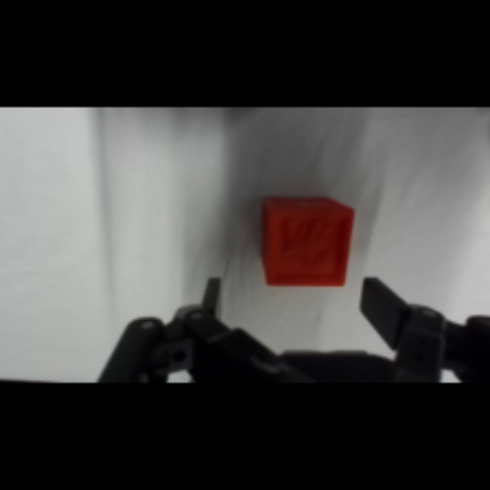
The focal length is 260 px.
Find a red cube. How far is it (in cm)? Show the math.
Position in the image: (307, 241)
Endpoints: (265, 241), (348, 241)
Span in the image = 348 - 265 = 83 px
True span ≈ 5.5 cm
Distance = focal length * true span / span in the image = 260 * 5.5 / 83 = 17.2 cm
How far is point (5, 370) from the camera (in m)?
0.277
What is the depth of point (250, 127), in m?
0.202
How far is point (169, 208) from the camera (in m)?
0.222
